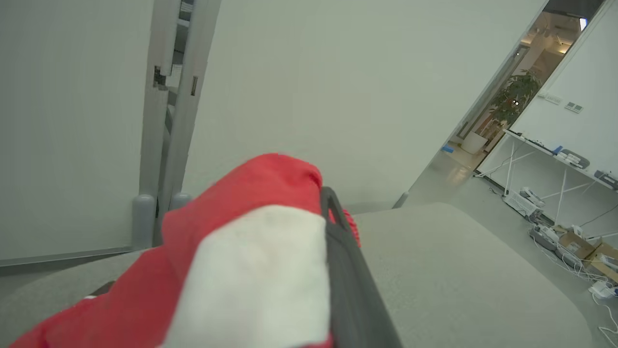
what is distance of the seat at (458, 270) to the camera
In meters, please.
0.495 meters
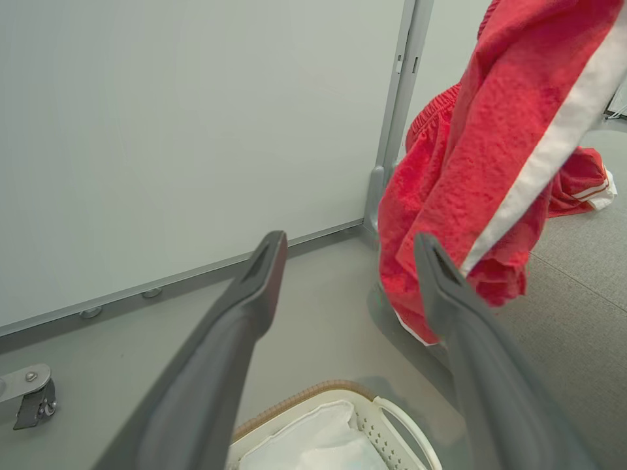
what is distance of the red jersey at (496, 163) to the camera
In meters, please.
0.170 meters
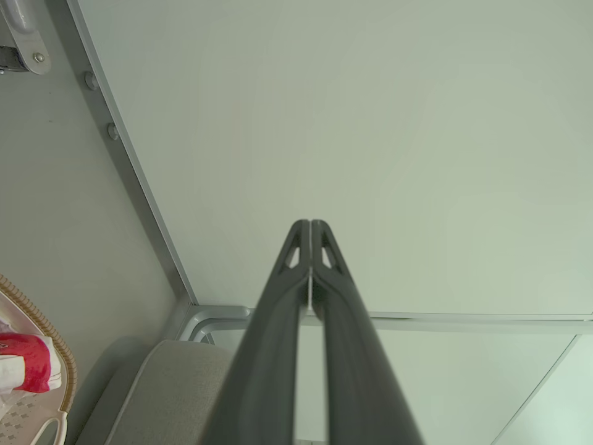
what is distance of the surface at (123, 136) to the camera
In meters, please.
0.624 meters
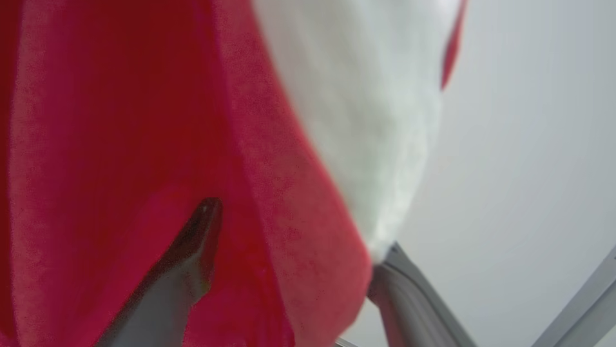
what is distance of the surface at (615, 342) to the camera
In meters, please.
0.539 meters
